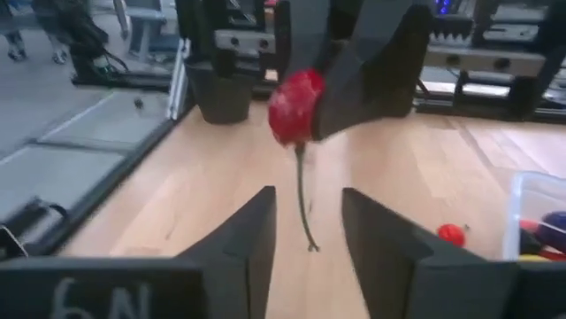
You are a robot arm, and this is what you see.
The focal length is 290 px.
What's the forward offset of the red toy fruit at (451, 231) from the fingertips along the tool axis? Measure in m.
The red toy fruit at (451, 231): 0.137 m.

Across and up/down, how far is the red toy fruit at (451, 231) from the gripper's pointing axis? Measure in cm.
It's 15.3 cm right and 10.7 cm down.

